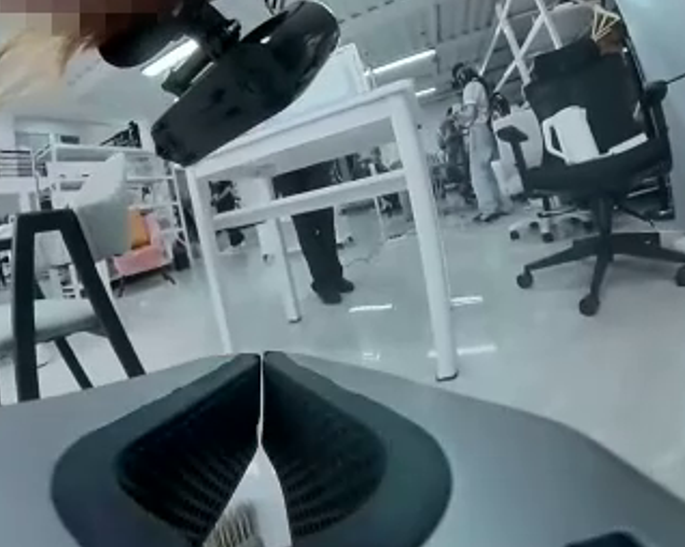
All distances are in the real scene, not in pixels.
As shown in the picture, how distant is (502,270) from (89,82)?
16.198 feet

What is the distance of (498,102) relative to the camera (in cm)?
295.6

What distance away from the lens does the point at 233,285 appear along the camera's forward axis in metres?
2.743

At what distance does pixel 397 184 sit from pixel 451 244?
1870mm

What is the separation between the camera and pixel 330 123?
81.4cm

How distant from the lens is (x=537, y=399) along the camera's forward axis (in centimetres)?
76.3

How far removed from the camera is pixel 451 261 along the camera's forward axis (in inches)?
84.34

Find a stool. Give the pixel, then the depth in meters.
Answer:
(22,304), 0.373 meters

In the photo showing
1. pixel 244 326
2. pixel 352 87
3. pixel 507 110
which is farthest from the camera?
pixel 507 110

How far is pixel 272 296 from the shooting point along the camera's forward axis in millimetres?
2194

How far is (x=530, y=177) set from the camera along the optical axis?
1.112 metres

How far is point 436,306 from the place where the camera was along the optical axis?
34.87 inches

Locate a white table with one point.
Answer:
(324,153)

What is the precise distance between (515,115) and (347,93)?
6.267ft

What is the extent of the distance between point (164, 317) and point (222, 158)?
155.0 centimetres

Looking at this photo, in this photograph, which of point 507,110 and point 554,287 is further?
point 507,110

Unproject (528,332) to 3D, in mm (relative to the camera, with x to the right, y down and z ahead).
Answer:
(615, 211, 1070)

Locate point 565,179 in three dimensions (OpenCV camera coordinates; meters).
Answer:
(0.772, -0.275, 1.014)

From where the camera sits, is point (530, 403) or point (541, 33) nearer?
point (530, 403)
